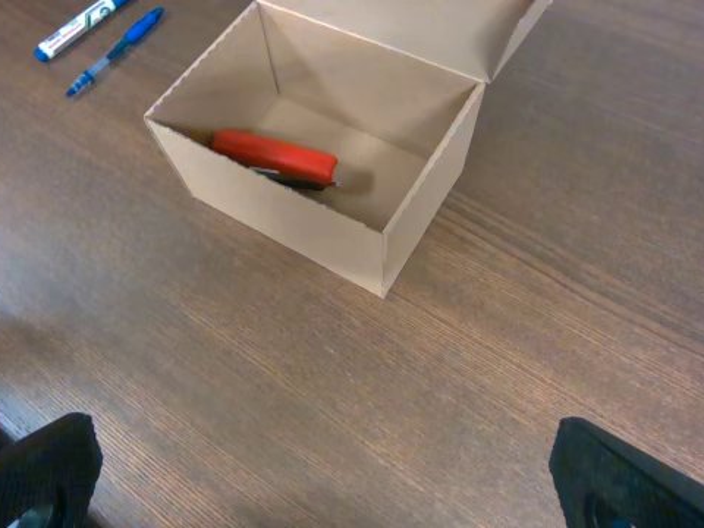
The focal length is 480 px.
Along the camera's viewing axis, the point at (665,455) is 12 inches out.
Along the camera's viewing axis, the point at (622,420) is 13 inches out.
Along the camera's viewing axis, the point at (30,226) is 16 inches out.
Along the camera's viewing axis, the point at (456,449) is 13 inches out.
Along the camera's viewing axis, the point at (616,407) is 13 inches out.
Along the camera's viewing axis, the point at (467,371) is 13 inches out.
